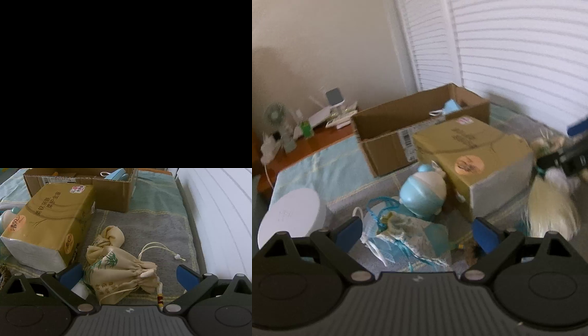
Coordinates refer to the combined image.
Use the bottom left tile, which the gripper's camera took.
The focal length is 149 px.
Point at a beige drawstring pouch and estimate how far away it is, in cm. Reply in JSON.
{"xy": [118, 273], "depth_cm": 14.3}
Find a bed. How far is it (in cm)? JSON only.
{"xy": [151, 229], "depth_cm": 23.4}
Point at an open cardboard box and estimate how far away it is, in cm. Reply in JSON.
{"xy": [113, 191], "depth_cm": 23.3}
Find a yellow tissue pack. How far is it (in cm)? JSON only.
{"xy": [51, 221], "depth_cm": 15.7}
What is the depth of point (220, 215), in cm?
18.4
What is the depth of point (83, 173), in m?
0.356
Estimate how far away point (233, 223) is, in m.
0.149
